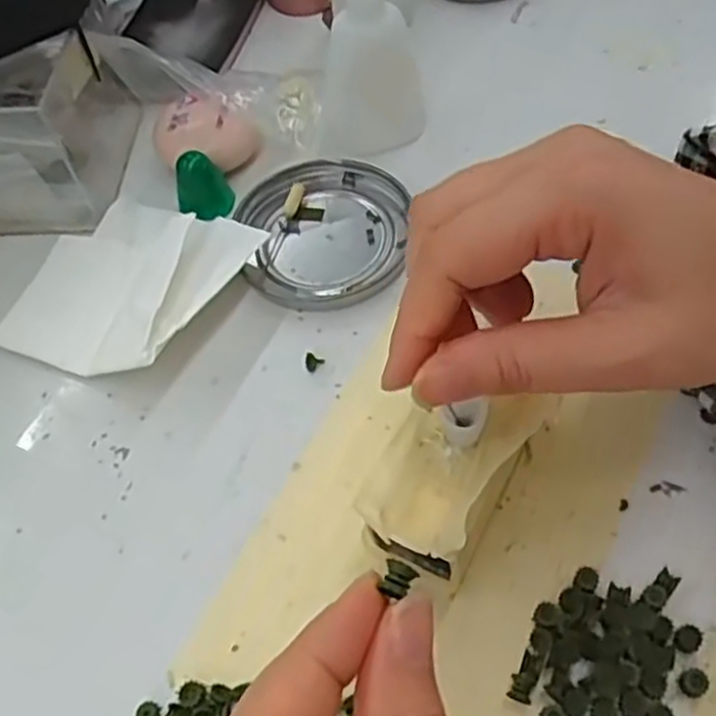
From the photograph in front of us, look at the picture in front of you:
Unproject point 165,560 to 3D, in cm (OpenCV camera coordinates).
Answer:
(-6.5, 6.8, 27.0)

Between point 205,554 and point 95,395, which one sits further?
point 95,395

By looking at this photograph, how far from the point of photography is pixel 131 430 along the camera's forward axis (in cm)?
29.8

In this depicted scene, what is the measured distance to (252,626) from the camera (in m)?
0.254

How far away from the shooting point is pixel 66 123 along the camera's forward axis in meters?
0.388

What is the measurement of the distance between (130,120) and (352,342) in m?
0.176

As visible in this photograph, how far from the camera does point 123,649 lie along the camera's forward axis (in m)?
0.256

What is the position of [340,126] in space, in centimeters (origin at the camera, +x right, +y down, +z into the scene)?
(-0.8, -10.8, 35.4)

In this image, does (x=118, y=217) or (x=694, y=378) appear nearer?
(x=694, y=378)

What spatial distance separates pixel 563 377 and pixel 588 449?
7.7cm

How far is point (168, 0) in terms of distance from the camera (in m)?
0.443

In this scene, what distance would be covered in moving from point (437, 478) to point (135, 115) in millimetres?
254

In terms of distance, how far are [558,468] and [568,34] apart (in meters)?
0.253

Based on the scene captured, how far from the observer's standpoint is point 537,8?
1.345 ft

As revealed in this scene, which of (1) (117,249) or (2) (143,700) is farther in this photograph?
(1) (117,249)

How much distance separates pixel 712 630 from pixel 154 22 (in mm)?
402

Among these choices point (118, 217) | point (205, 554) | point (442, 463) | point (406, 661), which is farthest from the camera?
point (118, 217)

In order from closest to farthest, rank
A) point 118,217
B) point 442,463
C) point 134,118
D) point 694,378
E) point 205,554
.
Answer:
point 694,378, point 442,463, point 205,554, point 118,217, point 134,118

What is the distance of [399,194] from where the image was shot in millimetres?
343

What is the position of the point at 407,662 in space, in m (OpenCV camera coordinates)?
(0.010, 0.060, 0.156)

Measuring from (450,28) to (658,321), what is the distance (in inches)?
11.44

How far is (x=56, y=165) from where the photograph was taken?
321mm

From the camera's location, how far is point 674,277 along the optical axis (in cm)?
19.1
